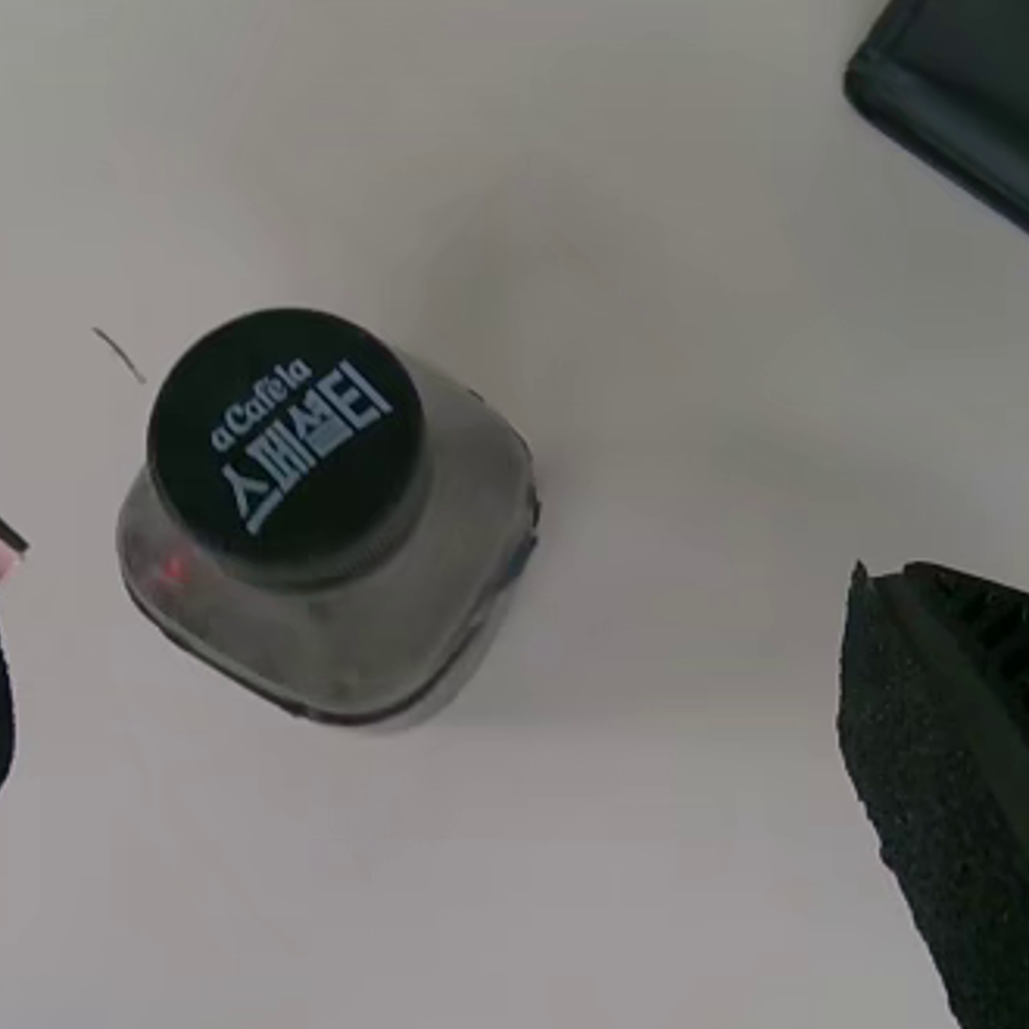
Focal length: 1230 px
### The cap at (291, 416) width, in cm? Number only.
3.7

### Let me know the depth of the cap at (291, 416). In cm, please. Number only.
16.9

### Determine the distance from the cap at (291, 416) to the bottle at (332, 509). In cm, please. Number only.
1.5

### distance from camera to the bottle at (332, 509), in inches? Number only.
6.6

